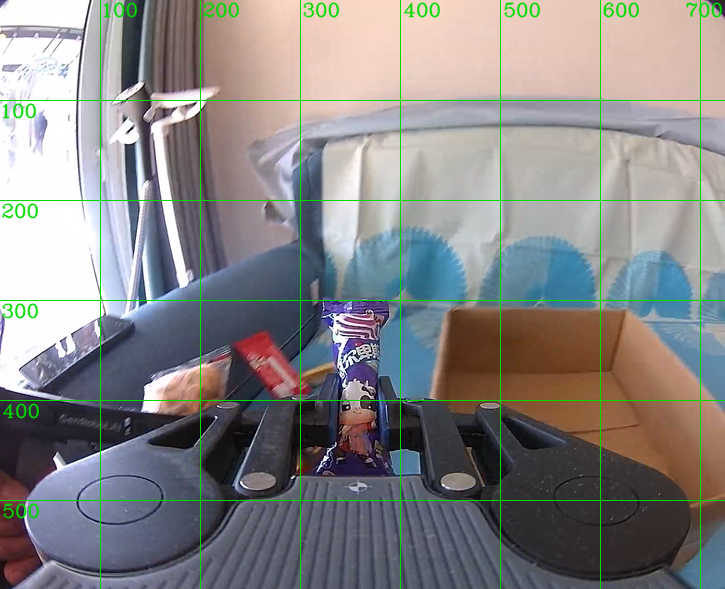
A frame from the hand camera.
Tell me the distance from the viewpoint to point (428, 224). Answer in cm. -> 69.2 centimetres.
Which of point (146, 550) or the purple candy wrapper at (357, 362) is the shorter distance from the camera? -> Point (146, 550).
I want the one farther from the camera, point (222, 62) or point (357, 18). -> Point (222, 62).
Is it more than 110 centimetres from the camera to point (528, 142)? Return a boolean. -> False
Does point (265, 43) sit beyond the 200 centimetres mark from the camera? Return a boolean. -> False
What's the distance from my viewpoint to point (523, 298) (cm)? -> 64.9 centimetres.
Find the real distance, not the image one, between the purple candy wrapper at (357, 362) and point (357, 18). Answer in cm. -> 103.6 centimetres.
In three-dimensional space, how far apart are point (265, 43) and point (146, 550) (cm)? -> 120.2 centimetres.
